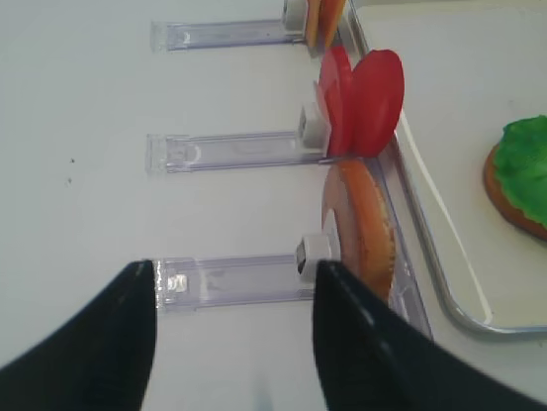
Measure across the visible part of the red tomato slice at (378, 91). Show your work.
Actual size ≈ 7.3 cm
Opposite edges: (378, 51), (378, 153)
Size in the image = 153 − 51 = 102 px
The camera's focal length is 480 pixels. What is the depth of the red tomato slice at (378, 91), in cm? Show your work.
Distance from the camera = focal length × actual size / size in the image = 480 × 7.3 / 102 = 34.4 cm
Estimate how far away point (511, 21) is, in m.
0.48
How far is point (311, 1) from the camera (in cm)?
43.9
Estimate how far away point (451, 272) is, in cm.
33.9
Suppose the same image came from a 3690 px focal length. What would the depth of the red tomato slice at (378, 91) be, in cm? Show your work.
Distance from the camera = focal length × actual size / size in the image = 3690 × 7.3 / 102 = 264.1 cm
